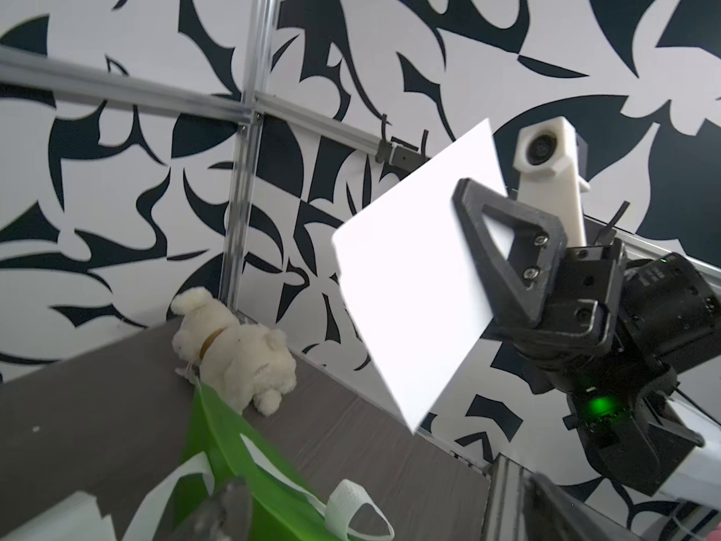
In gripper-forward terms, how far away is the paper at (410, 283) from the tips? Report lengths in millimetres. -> Around 86 mm.
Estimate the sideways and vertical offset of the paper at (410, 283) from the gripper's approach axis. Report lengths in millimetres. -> Right by 14 mm, then up by 21 mm.
